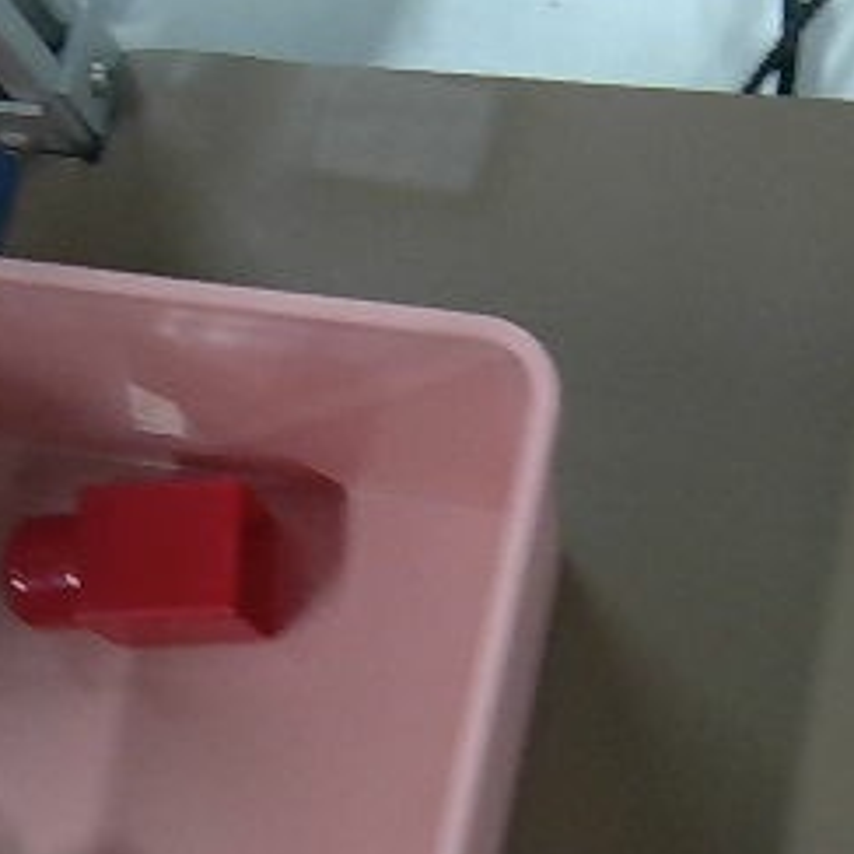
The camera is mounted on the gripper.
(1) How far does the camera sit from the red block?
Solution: Roughly 355 mm from the viewpoint.
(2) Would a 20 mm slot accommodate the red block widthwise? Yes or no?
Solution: No.
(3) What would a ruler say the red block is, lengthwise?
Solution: Roughly 63 mm at its longest.
